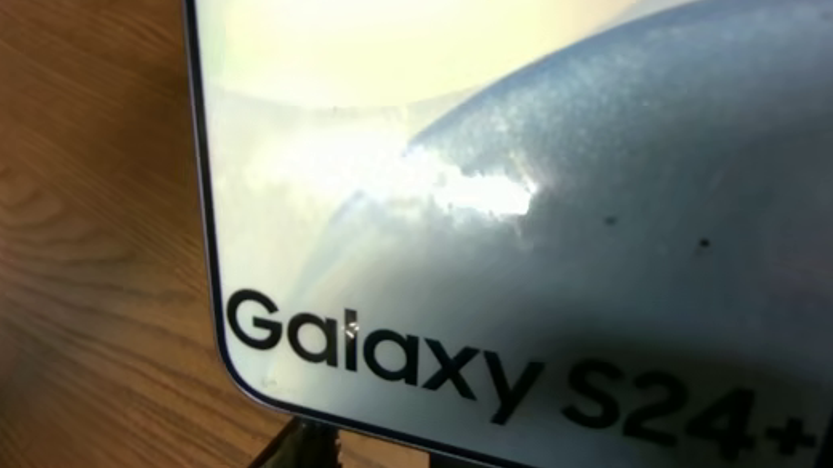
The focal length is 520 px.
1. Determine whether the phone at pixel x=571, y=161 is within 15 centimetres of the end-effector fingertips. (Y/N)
Y.
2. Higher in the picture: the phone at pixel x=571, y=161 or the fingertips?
The phone at pixel x=571, y=161.
